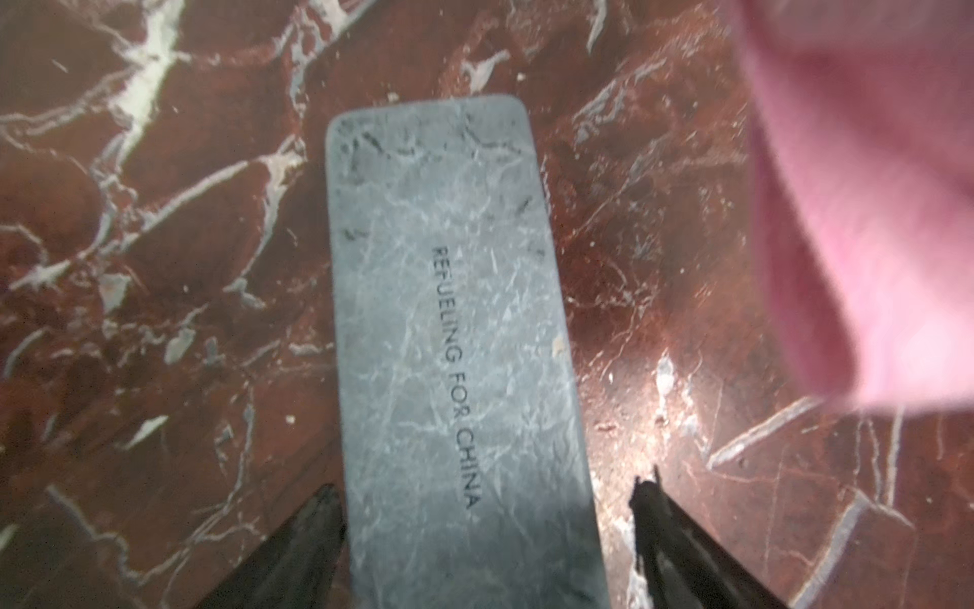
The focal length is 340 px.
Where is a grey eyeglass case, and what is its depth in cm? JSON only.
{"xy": [453, 337], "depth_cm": 9.5}
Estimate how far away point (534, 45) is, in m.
0.156
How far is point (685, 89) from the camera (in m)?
0.157
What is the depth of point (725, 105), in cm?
15.7
